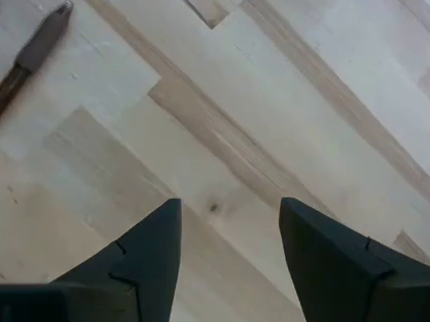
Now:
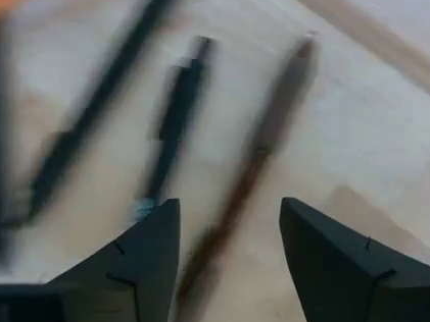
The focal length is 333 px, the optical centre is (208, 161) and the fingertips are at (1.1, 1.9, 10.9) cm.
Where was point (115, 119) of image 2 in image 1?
out of view
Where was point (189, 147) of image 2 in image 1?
out of view
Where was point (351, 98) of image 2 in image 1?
[93, 50]
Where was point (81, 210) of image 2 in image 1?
out of view
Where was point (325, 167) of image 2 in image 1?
[70, 92]
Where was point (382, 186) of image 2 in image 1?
[108, 112]
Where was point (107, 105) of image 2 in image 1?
out of view
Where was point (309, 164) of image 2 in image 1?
[59, 88]
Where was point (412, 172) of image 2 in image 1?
[128, 105]
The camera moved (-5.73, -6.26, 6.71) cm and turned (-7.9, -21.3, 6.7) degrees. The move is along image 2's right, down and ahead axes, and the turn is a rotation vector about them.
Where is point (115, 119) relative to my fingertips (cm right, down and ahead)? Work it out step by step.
Same point in image 1: out of view, so can't triangulate
Depth by eye ≈ 13.9 cm
Right of the camera = (x - centre x) · depth / focal length = (115 - 208) · 13.9 / 333 = -3.9 cm
Down from the camera = (y - centre y) · depth / focal length = (119 - 161) · 13.9 / 333 = -1.8 cm
From the fingertips = (right, down, depth) - fingertips = (-3.9, -1.8, 13.9) - (1.1, 1.9, 10.9) = (-5.0, -3.7, 3.0) cm
If I closed now, would that point be between the fingertips? no
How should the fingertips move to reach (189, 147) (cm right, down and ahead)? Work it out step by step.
Same point in image 1: out of view, so can't triangulate
Depth by eye ≈ 13.6 cm
Right of the camera = (x - centre x) · depth / focal length = (189 - 208) · 13.6 / 333 = -0.8 cm
Down from the camera = (y - centre y) · depth / focal length = (147 - 161) · 13.6 / 333 = -0.6 cm
From the fingertips = (right, down, depth) - fingertips = (-0.8, -0.6, 13.6) - (1.1, 1.9, 10.9) = (-1.9, -2.5, 2.7) cm
If I closed now, would that point be between the fingertips? no
